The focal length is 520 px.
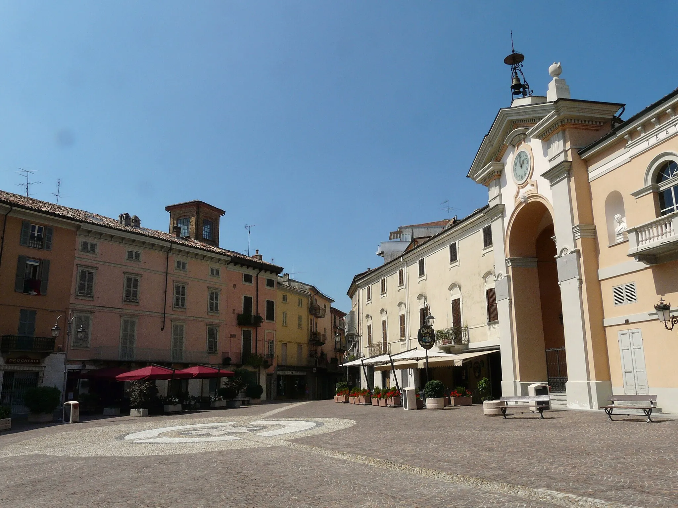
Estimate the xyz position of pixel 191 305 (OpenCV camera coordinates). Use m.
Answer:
(-10.74, 3.75, 37.88)

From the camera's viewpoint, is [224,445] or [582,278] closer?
[224,445]

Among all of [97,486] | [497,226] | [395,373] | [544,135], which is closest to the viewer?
[97,486]

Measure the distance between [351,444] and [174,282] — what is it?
28.4 metres

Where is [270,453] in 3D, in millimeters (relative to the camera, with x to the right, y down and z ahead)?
(-1361, 3984, 10359)

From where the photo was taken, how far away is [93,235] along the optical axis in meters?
32.3

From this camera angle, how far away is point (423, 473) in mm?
7840

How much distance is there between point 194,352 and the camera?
3744 cm

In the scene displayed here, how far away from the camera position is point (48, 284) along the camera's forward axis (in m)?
29.5

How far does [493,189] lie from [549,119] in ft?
18.4

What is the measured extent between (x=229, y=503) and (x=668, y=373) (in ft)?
46.3

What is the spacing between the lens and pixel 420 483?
7207 millimetres

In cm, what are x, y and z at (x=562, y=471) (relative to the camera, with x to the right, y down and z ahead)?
(319, 311, 743)

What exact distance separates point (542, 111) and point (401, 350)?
19373 millimetres

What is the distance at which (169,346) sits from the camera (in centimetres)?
3578

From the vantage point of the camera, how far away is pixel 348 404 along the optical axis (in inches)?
1102

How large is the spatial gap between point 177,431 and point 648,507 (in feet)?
44.3

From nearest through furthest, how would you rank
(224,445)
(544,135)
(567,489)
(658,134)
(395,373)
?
(567,489)
(224,445)
(658,134)
(544,135)
(395,373)

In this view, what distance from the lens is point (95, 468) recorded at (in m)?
9.35

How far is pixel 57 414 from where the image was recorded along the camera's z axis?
1026 inches

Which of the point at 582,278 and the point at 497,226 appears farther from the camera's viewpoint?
the point at 497,226

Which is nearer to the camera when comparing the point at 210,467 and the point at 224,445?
the point at 210,467

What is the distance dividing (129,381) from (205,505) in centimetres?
2770
